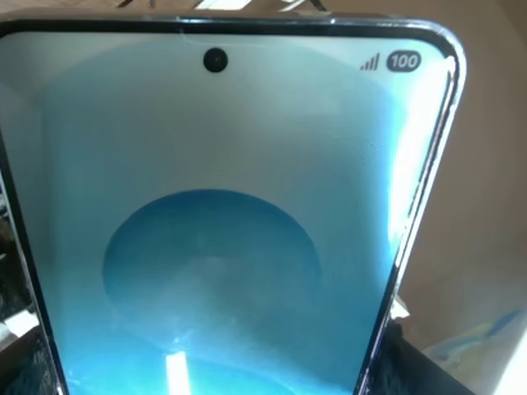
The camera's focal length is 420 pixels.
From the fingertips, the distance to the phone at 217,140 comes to 5.2 centimetres.
